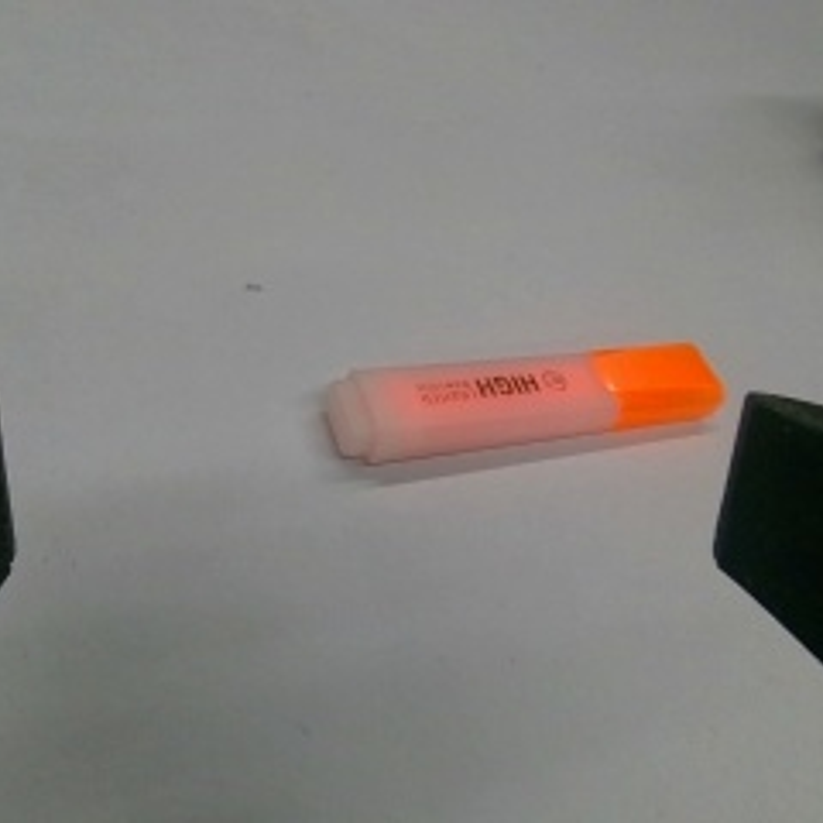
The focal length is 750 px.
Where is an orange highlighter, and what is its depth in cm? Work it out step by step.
Pixel: (522, 402)
Edges: (519, 358), (529, 443)
Size in the image = sqrt((529 - 519)^2 + (443 - 358)^2) = 86 px
True size: about 2.4 cm
Distance from the camera = focal length * true size / size in the image = 750 * 2.4 / 86 = 20.9 cm
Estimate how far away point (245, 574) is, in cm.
17.2
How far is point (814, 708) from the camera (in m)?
0.181
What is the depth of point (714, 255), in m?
0.280
